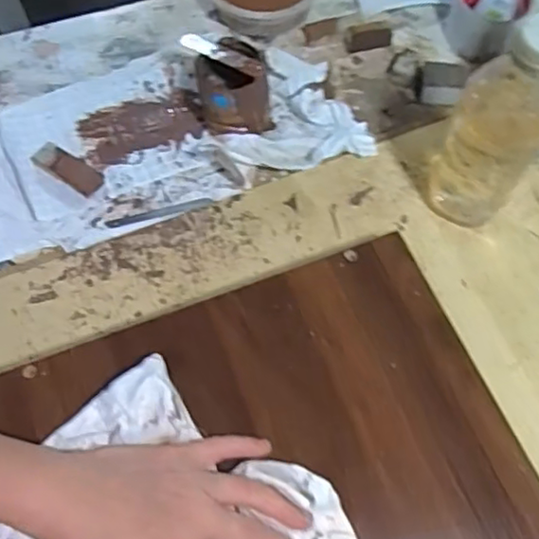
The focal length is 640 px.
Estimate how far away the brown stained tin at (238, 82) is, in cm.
61.2
